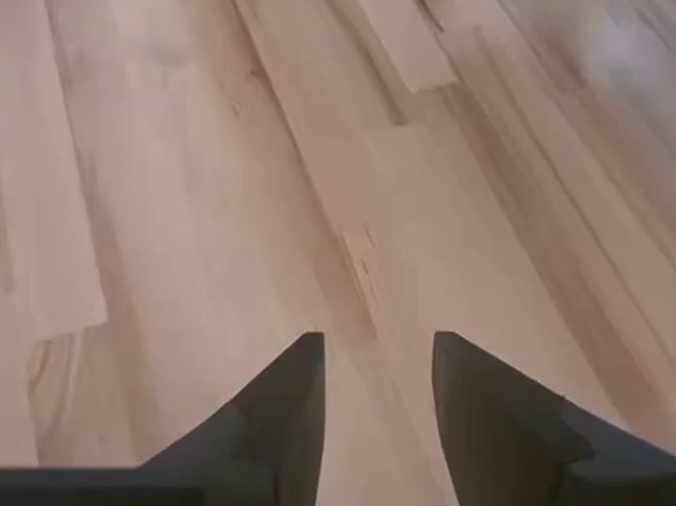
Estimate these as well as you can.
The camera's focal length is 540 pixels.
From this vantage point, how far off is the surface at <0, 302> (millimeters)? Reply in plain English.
The distance between the lens and the surface at <0, 302> is 300 mm.
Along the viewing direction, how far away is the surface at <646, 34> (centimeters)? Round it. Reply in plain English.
Seen from the camera, the surface at <646, 34> lies at a depth of 44 cm.
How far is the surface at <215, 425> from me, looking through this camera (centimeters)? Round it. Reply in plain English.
Looking through the camera, the surface at <215, 425> is about 7 cm away.
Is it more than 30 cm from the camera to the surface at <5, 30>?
Yes.
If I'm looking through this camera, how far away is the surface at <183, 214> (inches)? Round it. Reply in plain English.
In this image, the depth of the surface at <183, 214> is roughly 13 in.
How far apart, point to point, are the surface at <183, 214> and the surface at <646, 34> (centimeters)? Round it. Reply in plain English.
The surface at <183, 214> and the surface at <646, 34> sit about 40 cm from each other.
